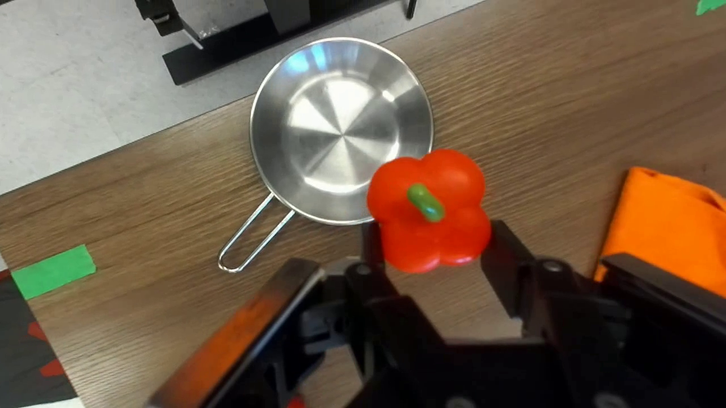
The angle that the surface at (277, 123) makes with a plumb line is 53 deg.
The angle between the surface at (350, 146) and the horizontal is 3 deg.
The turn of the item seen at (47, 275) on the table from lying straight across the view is 22 deg.
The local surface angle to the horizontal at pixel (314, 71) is 32 deg.
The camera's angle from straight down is 9 deg.
